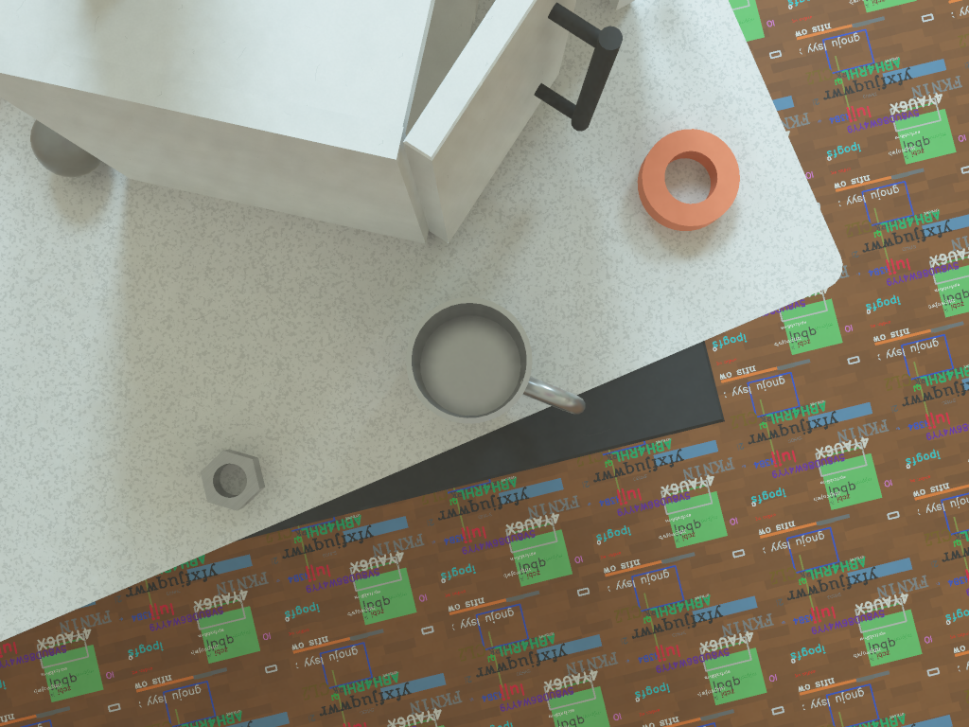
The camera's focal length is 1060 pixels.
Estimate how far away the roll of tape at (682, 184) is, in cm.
63.8
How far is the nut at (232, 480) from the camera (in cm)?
62.6
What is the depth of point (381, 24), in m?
0.43
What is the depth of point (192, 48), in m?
0.43
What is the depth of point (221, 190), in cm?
62.1
